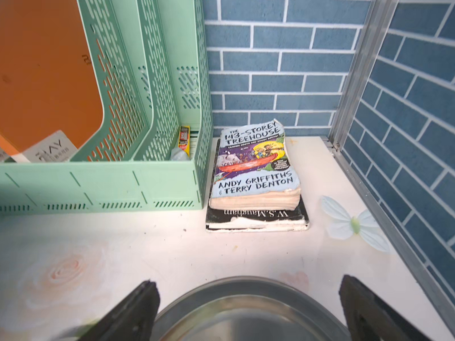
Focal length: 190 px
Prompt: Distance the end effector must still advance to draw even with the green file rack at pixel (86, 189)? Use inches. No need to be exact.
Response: 7in

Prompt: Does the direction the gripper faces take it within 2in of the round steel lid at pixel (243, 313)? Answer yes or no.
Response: no

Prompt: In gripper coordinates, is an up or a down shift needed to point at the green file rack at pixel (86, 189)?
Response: down

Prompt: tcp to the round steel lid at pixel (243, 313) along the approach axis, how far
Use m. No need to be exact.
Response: 0.06m

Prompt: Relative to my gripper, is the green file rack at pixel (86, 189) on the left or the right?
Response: left

